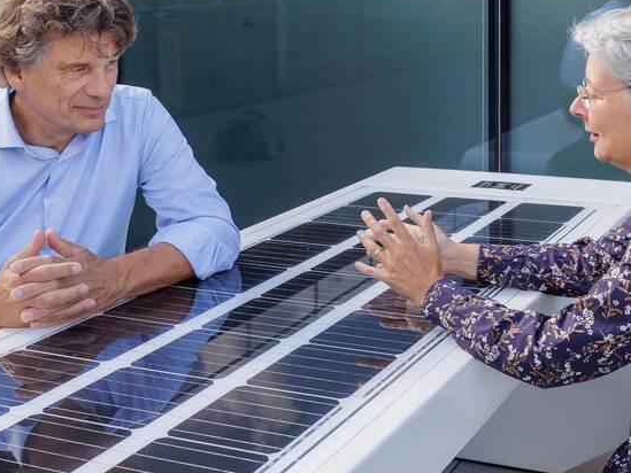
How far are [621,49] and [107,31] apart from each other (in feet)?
3.58

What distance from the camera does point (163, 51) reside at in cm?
663

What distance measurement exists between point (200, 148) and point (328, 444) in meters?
5.08

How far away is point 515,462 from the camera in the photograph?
13.1 ft

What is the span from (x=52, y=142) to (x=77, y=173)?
9 cm

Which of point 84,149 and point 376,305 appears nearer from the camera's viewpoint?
point 376,305

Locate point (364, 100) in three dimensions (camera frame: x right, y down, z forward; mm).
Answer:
(243, -671, 6308)

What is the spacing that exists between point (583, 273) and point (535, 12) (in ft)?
12.2

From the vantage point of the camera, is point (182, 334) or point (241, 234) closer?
point (182, 334)

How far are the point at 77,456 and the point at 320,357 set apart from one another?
1.74 ft

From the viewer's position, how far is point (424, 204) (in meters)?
3.35

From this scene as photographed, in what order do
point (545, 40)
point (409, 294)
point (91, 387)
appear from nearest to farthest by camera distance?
point (91, 387), point (409, 294), point (545, 40)

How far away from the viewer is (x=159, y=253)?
261 cm

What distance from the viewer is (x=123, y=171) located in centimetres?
290

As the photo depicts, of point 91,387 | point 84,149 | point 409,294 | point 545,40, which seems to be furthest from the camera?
point 545,40

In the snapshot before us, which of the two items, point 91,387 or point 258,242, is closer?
point 91,387

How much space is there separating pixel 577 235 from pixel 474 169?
340 cm

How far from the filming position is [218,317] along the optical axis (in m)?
2.33

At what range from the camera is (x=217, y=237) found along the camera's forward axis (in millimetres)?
2739

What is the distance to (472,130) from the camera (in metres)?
6.27

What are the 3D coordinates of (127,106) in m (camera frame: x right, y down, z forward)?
(-0.43, -0.30, 2.93)

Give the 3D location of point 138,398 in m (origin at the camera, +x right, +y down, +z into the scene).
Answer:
(-0.26, 0.24, 1.86)

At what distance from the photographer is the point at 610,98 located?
7.20 feet
